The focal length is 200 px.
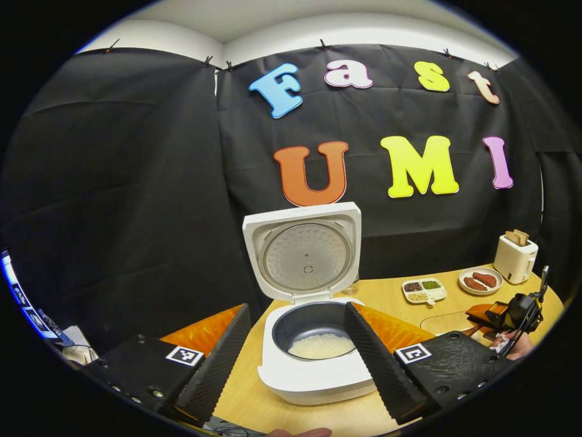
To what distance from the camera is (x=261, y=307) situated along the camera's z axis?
952 mm

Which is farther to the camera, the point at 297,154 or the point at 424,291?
the point at 297,154

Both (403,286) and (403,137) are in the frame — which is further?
(403,137)

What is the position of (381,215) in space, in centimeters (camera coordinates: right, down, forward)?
(36.9, -1.5, 76.1)

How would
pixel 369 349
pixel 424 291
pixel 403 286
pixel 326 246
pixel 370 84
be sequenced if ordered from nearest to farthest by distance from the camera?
pixel 369 349 < pixel 326 246 < pixel 424 291 < pixel 403 286 < pixel 370 84

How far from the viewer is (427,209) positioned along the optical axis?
2.278 ft

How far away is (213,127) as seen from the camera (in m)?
0.823

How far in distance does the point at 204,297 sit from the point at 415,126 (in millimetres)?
1236

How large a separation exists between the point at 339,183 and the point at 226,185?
0.514 m

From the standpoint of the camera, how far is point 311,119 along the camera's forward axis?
0.785m

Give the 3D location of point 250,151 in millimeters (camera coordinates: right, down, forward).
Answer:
(-186, -344, 858)

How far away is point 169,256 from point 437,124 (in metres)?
1.286

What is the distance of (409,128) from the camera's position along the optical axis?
0.675 metres

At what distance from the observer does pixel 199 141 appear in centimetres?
76.9

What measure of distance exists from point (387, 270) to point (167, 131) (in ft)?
3.778

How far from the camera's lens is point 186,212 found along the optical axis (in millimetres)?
721

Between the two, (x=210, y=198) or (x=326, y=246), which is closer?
(x=326, y=246)

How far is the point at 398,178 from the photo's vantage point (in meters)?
0.722

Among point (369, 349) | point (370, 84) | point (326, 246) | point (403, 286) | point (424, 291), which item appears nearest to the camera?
point (369, 349)

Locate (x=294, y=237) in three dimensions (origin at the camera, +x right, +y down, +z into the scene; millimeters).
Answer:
(6, 41, 380)

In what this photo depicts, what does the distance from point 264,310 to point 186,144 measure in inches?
38.83

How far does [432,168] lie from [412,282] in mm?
535

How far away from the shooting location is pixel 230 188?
897mm
